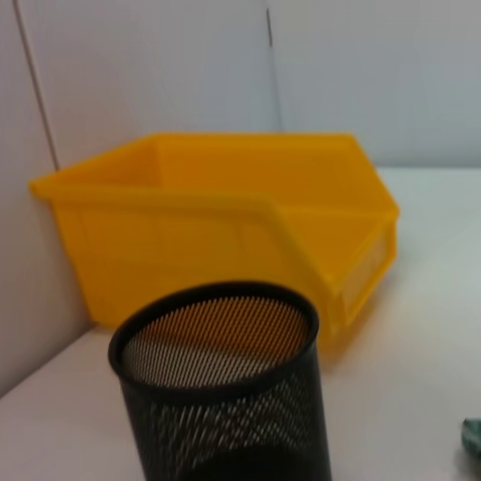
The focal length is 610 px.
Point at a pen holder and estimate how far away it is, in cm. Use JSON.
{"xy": [215, 366], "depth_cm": 29.5}
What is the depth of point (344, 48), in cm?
74.8
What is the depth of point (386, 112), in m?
0.77
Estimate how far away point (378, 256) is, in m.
0.44
